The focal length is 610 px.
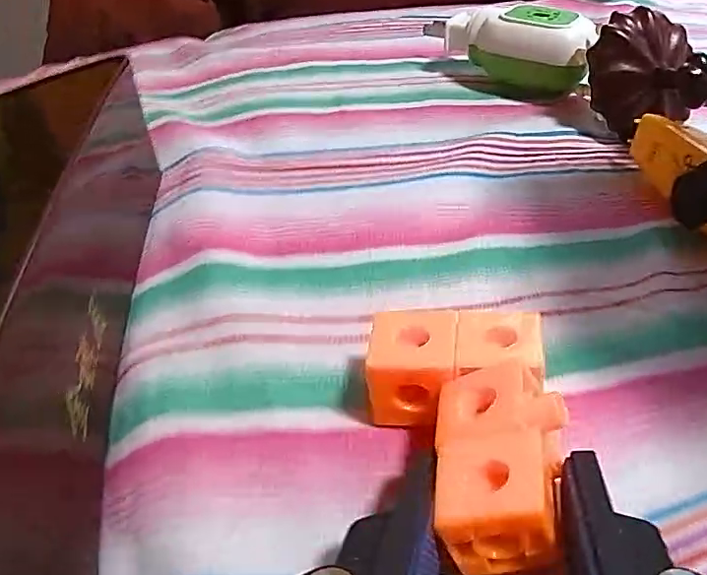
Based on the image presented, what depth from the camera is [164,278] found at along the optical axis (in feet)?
0.62

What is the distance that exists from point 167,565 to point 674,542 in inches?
4.18

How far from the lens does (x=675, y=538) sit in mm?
104

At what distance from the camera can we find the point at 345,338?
0.529 ft

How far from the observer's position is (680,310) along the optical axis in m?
0.16

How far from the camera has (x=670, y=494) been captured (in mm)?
113

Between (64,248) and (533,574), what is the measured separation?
124 mm

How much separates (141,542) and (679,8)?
1.695ft

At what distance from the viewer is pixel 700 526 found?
0.10 m

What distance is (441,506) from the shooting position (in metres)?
0.10

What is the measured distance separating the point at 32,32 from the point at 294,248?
2.973 feet

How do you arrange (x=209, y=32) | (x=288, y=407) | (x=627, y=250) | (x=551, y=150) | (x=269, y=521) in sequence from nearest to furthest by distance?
(x=269, y=521) < (x=288, y=407) < (x=627, y=250) < (x=551, y=150) < (x=209, y=32)

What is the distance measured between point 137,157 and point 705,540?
207 millimetres

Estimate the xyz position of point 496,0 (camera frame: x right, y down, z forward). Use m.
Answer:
(0.097, -0.216, 0.409)

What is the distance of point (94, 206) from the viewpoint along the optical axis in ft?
0.51

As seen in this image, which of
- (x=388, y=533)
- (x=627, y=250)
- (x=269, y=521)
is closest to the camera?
(x=388, y=533)

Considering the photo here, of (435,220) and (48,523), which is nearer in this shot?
(48,523)

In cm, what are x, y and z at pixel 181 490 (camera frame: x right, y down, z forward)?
(-4.0, 4.4, 12.7)

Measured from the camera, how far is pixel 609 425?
0.428 feet

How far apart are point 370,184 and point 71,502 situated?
152 millimetres

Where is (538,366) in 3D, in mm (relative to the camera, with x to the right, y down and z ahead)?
(39, 17, 125)

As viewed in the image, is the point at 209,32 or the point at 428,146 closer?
the point at 428,146

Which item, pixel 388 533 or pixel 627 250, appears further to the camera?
pixel 627 250
